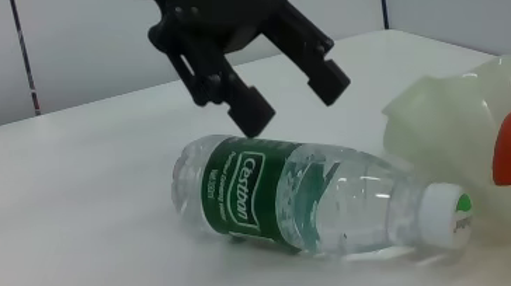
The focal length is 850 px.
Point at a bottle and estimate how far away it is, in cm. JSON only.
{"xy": [317, 199], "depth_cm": 46.6}
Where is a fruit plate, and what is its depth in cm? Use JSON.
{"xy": [445, 122], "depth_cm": 57.3}
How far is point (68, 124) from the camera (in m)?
0.83
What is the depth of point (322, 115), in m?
0.74
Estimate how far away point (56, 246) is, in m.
0.56
